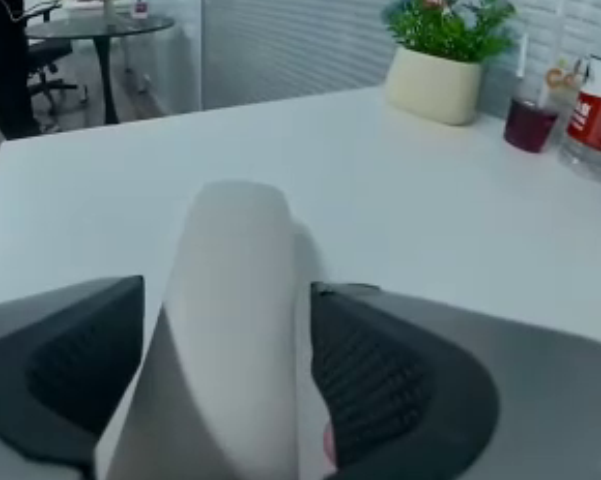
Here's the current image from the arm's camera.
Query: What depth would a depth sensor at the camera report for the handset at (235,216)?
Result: about 11.9 cm
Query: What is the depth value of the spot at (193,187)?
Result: about 21.3 cm
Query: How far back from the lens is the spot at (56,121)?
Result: about 158.2 cm
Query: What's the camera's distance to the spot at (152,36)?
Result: about 162.0 cm
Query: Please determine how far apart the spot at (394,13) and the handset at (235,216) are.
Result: about 40.8 cm
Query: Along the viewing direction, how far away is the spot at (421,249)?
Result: about 20.7 cm
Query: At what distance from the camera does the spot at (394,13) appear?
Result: about 35.5 cm
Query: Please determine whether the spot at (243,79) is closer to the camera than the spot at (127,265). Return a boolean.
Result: false
